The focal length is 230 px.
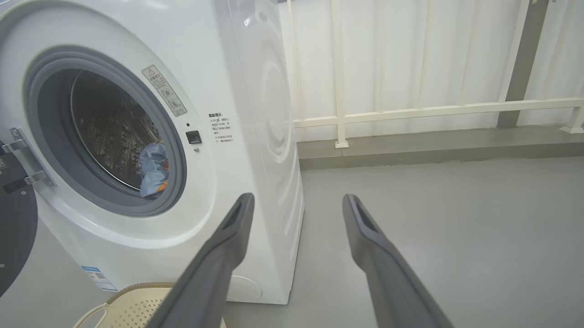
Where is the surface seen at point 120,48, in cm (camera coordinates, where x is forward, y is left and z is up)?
(32.2, 25.2, 20.0)

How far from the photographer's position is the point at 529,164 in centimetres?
97.8

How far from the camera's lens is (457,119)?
1228 millimetres

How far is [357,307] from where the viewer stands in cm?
54.8

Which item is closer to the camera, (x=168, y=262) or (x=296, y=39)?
(x=168, y=262)

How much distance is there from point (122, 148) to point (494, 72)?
1.604 m

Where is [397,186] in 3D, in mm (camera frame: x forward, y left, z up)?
(981, -470, -18)

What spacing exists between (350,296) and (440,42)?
1.173m

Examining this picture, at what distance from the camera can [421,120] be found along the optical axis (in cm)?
125.7

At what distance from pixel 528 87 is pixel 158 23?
1615 mm

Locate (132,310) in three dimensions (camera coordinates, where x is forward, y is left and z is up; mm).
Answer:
(532, 385, -314)

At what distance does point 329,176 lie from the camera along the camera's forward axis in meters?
1.145

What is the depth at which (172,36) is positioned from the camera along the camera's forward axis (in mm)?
289

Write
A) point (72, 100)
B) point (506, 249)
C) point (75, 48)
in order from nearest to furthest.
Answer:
point (75, 48) < point (72, 100) < point (506, 249)

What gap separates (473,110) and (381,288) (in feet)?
4.645

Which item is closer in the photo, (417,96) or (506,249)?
(506,249)

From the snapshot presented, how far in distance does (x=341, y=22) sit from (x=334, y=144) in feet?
1.937

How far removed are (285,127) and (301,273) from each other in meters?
0.428

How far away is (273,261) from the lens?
478mm

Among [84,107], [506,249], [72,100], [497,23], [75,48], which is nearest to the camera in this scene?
[75,48]

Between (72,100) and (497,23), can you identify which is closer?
(72,100)

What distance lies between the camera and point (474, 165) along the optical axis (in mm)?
1044

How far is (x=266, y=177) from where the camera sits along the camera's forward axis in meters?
0.439
